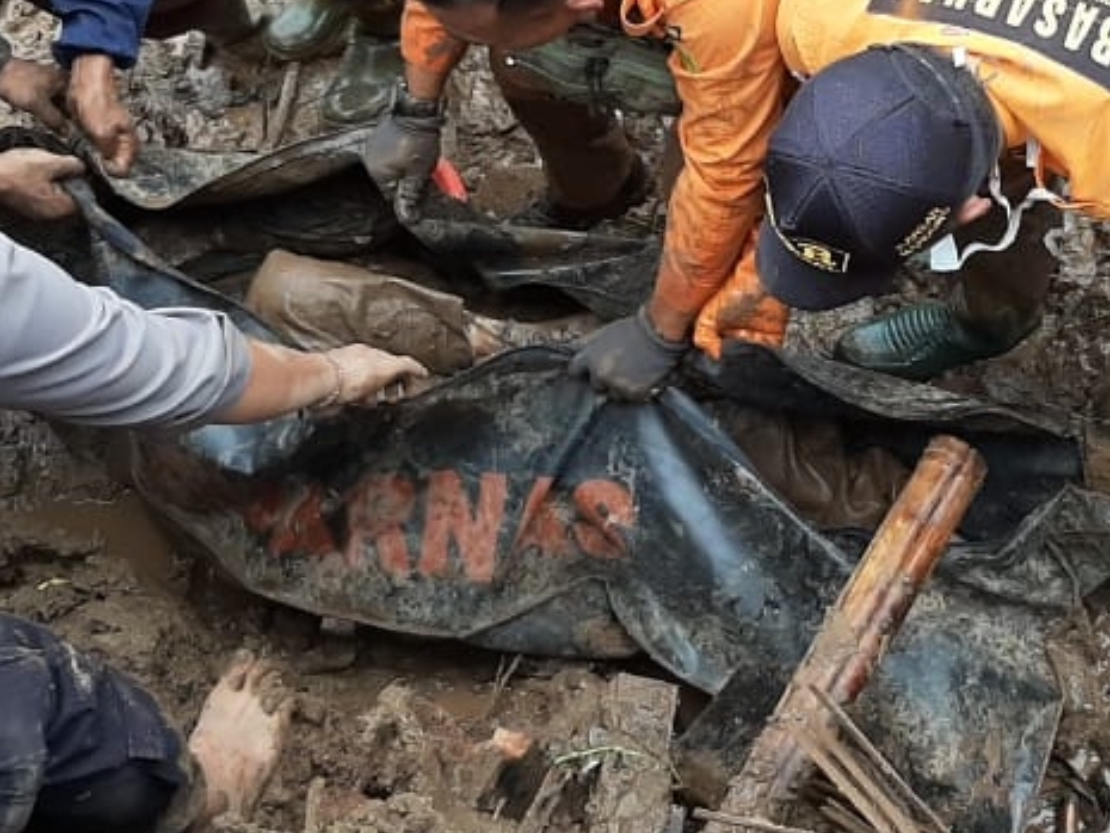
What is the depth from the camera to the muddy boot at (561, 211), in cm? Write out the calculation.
Opposite edges: (511, 222), (650, 179)
Real span across the view ≈ 32.6 cm
Span in pixels = √((650 - 511)² + (222 - 179)²) = 145 px
Focal length ≈ 1740 px
Depth = focal length · real span / span in pixels = 1740 · 32.6 / 145 = 391.2 cm
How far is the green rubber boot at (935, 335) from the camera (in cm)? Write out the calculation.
Opposite edges: (848, 364), (1035, 318)
Real span across the view ≈ 37.1 cm
Span in pixels = √((1035 - 848)² + (364 - 318)²) = 193 px
Depth = focal length · real span / span in pixels = 1740 · 37.1 / 193 = 334.5 cm
